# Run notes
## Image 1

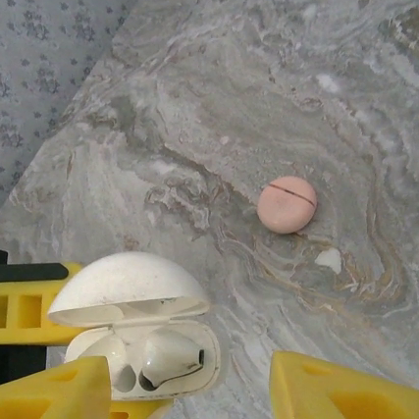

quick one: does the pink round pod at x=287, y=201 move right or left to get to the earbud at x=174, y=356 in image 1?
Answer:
left
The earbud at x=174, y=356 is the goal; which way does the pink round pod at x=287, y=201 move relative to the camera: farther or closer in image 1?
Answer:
closer
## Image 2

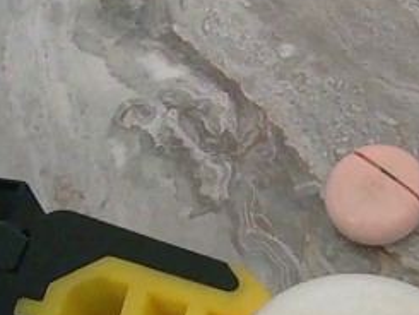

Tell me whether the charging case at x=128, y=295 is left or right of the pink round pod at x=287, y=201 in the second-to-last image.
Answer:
left
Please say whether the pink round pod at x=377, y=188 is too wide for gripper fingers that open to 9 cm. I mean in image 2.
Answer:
No.
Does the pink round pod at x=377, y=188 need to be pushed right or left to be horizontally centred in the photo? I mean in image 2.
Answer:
left
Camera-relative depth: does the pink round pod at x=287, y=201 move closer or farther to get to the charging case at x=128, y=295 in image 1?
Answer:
closer
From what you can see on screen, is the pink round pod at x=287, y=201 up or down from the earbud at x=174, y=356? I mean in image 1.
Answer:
up
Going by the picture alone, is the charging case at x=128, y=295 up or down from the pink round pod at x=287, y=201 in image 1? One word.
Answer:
down
